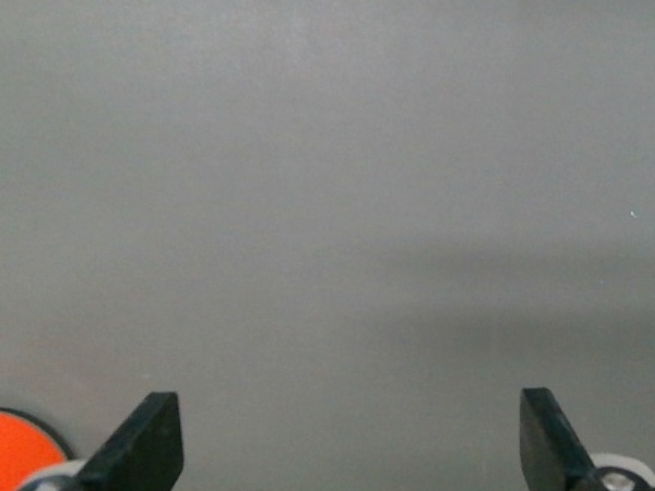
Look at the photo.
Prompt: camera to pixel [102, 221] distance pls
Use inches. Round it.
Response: 25

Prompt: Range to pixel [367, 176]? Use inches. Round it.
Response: 23

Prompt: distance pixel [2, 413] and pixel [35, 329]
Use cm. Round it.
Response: 9

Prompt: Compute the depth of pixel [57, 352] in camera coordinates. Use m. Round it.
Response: 0.67

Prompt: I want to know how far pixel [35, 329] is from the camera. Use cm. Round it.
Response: 67

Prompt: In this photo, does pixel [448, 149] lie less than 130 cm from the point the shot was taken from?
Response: Yep

